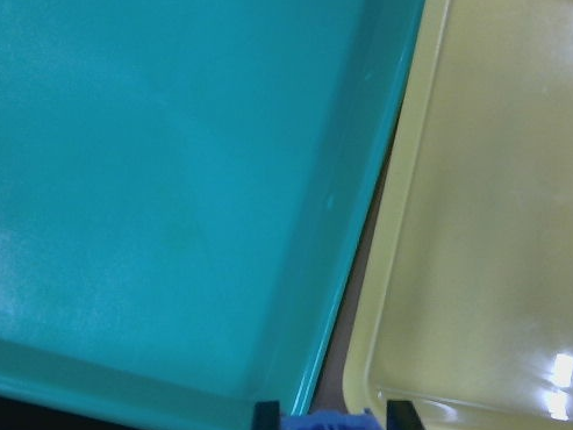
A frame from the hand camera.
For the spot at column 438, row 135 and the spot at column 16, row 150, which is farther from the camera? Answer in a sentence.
Of the spot at column 438, row 135 and the spot at column 16, row 150, the one with the larger depth is the spot at column 438, row 135.
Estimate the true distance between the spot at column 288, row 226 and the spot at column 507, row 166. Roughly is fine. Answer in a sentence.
The actual distance between the spot at column 288, row 226 and the spot at column 507, row 166 is close to 15 centimeters.
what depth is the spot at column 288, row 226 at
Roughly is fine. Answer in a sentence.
The depth of the spot at column 288, row 226 is 31 centimeters.
